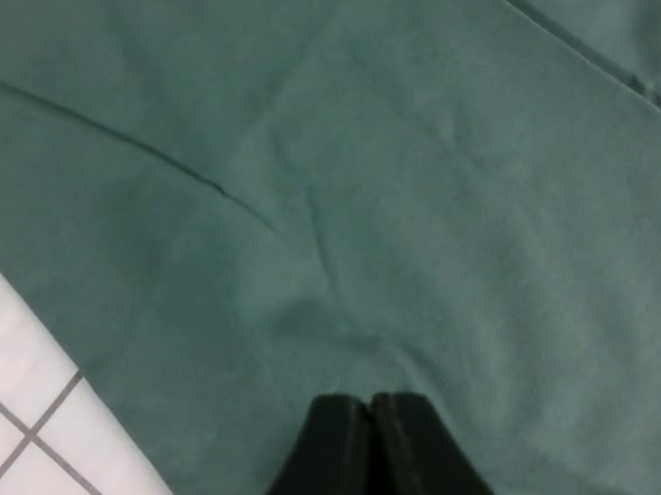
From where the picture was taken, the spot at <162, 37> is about three hundred twenty-six millimetres away.
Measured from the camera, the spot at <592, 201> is three hundred three millimetres away.
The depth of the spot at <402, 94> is three hundred twelve millimetres.
